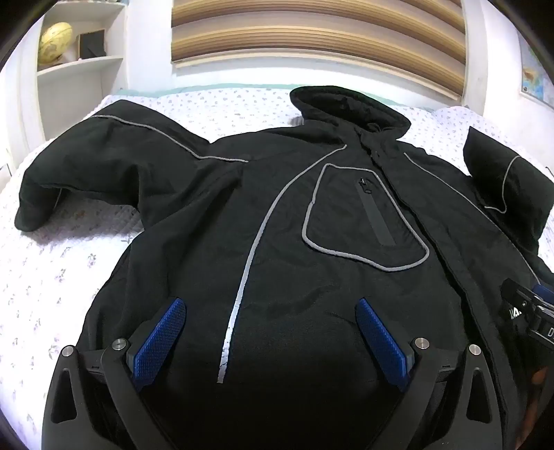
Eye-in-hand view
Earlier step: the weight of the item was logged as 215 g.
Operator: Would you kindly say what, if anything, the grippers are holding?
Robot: The grippers do not appear to be holding anything, as their jaws look open and empty.
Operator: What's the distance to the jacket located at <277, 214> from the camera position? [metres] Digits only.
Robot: 0.161
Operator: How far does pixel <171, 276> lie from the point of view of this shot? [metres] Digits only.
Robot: 0.114
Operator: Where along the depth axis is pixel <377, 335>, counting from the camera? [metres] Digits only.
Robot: 0.079
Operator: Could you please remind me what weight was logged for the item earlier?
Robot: The logged weight was 215 g.
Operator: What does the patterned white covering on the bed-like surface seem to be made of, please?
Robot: Fabric, possibly cotton.
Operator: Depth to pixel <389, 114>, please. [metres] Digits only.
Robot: 0.364
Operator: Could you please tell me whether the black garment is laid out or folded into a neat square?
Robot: It is laid out with its sleeves spread to the sides, not folded into a neat square.
